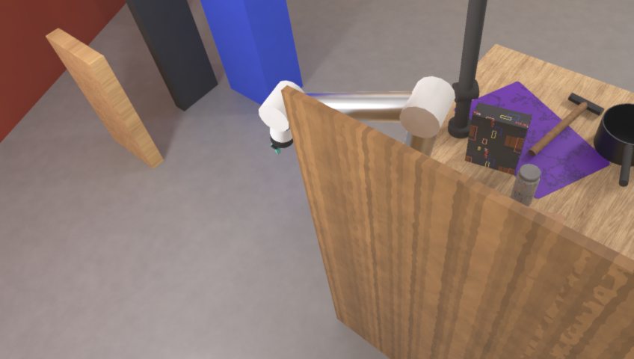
Prompt: How far from the box at x=496, y=137 is the jar at x=525, y=184 in metres? Answer in JSON.
Response: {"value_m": 0.16}

Prompt: Does the gap between the lens and the hammer at x=567, y=121 exceed 0.7 m? Answer in JSON.
Response: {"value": true}

Prompt: Is the box at x=496, y=137 less than 3 m from the camera? Answer in JSON.
Response: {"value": true}

